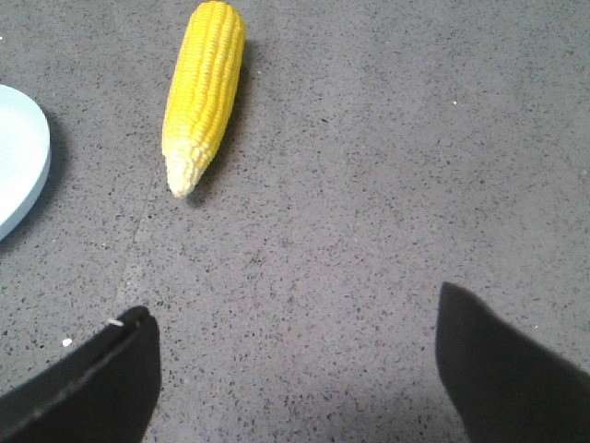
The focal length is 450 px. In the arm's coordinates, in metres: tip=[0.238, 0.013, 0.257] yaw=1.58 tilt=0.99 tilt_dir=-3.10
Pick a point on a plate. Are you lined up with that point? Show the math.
Plate: pixel (25, 156)
Where the gripper would land if lowered vertically: (320, 441)
Error right in the picture ≈ -0.210 m
Error up in the picture ≈ 0.194 m
Picture right, in the arm's axes = (cos(yaw), sin(yaw)) = (cos(1.58), sin(1.58)) = (-0.009, 1.000)
Picture up, in the arm's axes = (-sin(yaw), cos(yaw)) = (-1.000, -0.009)
Move = error right * picture right + error up * picture up = -0.210 * (-0.009, 1.000) + 0.194 * (-1.000, -0.009) = (-0.192, -0.212) m
New position = tip + move = (0.238, 0.013) + (-0.192, -0.212) = (0.046, -0.199) m
Length of the move = sqrt((-0.192)^2 + (-0.212)^2) = 0.286 m
Lined up (within 0.02 m)? 0.286 >= 0.02, so no
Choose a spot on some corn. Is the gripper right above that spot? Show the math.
Corn: pixel (204, 87)
Where the gripper would land if lowered vertically: (320, 441)
Error right in the picture ≈ -0.071 m
Error up in the picture ≈ 0.221 m
Picture right, in the arm's axes = (cos(yaw), sin(yaw)) = (cos(1.58), sin(1.58)) = (-0.009, 1.000)
Picture up, in the arm's axes = (-sin(yaw), cos(yaw)) = (-1.000, -0.009)
Move = error right * picture right + error up * picture up = -0.071 * (-0.009, 1.000) + 0.221 * (-1.000, -0.009) = (-0.220, -0.073) m
New position = tip + move = (0.238, 0.013) + (-0.220, -0.073) = (0.018, -0.060) m
Length of the move = sqrt((-0.220)^2 + (-0.073)^2) = 0.232 m
Lined up (within 0.02 m)? 0.232 >= 0.02, so no
